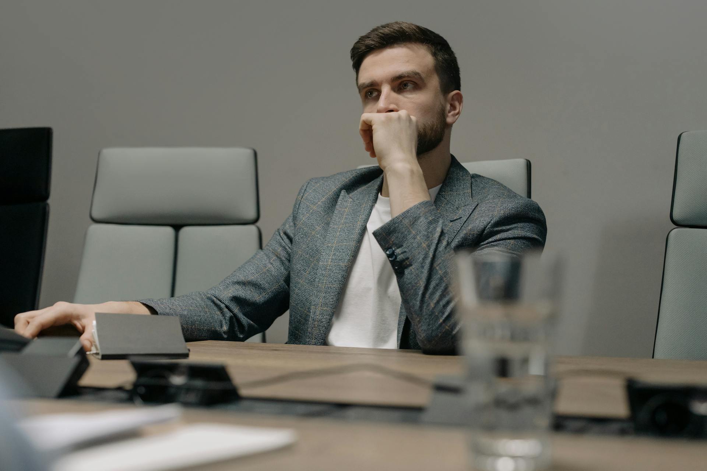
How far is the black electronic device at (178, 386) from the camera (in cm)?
54.4
